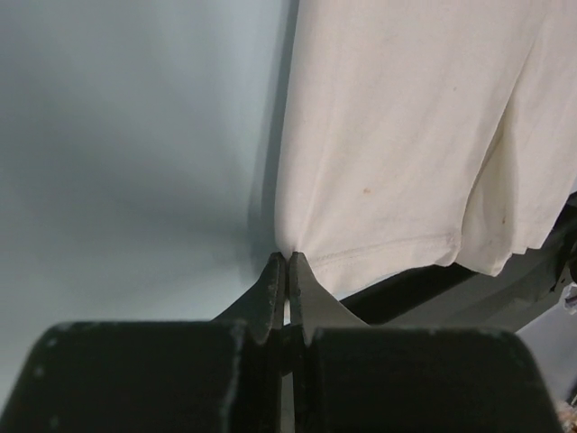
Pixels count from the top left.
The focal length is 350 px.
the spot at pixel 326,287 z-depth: 7.2 inches
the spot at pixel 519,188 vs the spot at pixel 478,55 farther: The spot at pixel 519,188
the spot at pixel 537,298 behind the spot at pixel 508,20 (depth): 7.0 inches
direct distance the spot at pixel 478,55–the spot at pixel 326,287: 5.4 inches
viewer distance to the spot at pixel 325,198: 6.1 inches
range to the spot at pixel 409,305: 9.4 inches
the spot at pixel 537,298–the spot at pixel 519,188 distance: 7.3 inches
